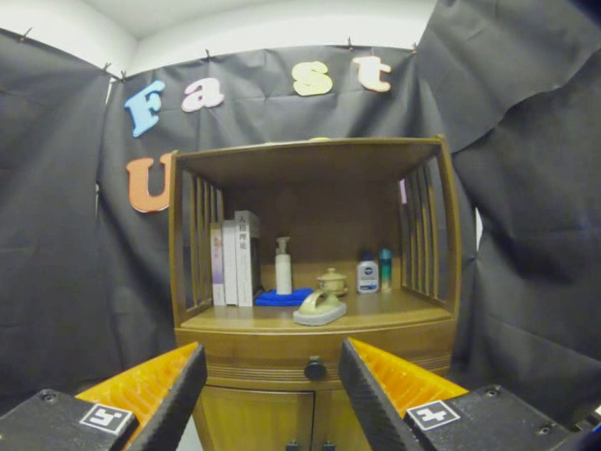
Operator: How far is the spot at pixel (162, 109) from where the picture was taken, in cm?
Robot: Somewhere near 121cm.
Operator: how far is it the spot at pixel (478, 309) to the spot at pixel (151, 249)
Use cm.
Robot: About 145cm apart.
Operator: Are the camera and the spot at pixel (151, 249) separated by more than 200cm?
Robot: No.
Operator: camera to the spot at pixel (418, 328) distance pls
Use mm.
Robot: Close to 467mm.
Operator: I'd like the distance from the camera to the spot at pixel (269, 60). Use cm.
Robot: It's roughly 133cm from the lens.
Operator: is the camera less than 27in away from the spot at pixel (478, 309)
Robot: No.
